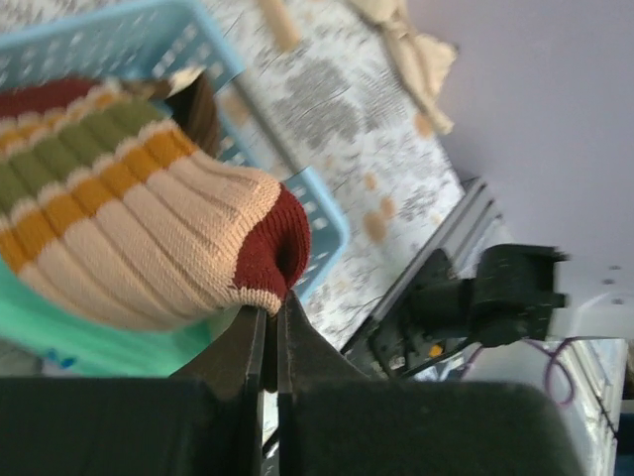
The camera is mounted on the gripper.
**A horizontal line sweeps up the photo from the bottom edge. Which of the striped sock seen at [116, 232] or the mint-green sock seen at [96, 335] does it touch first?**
the mint-green sock

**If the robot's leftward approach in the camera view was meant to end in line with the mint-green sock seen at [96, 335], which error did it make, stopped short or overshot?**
stopped short

